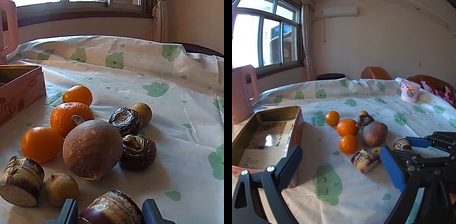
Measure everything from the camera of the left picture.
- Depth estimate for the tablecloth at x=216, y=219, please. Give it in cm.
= 11.6
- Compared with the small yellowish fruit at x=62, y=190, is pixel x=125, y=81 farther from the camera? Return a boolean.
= true
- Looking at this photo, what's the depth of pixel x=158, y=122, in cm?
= 23.5
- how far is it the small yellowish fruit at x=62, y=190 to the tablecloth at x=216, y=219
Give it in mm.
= 120
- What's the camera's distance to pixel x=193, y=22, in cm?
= 214.1
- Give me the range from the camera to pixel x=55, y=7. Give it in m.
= 1.331
